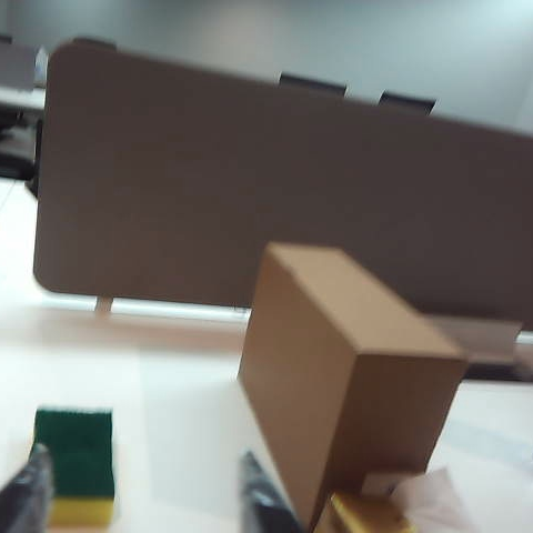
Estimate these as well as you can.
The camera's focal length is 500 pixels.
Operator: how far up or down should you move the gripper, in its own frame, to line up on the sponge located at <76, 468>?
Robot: Shift 25.8 centimeters down.
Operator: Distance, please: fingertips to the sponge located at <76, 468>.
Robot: 34.5 centimeters from the fingertips.
